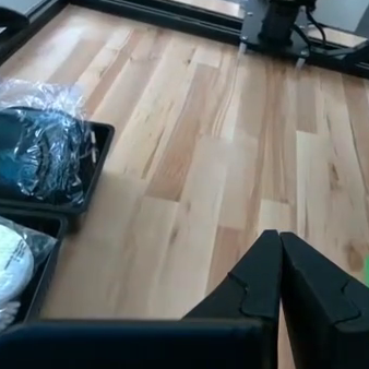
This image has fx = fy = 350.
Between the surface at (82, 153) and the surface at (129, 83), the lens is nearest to the surface at (82, 153).
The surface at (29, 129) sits 35.1 cm from the camera.
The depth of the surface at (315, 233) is 38.3 cm.
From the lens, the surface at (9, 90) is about 35.8 cm away.
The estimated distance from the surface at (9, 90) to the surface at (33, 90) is 2.0 cm.
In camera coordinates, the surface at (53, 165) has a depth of 35.7 cm.
